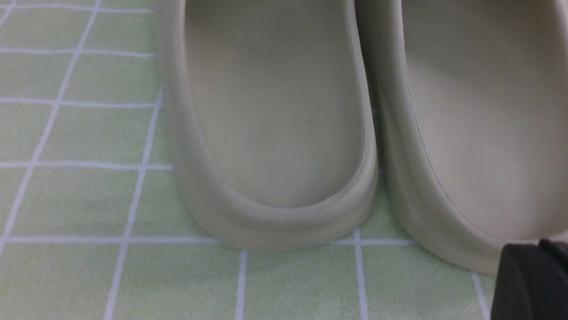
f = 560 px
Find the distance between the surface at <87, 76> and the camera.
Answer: 0.295 m
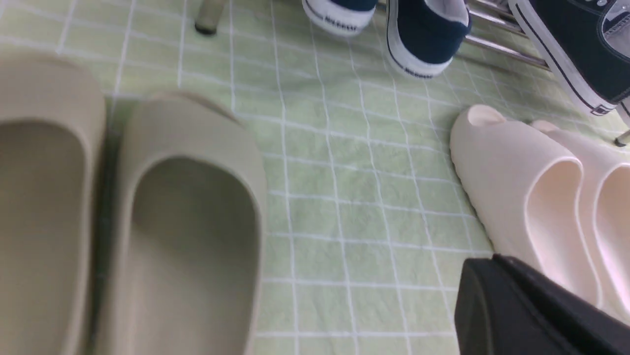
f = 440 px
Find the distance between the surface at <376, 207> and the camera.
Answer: 0.416 m
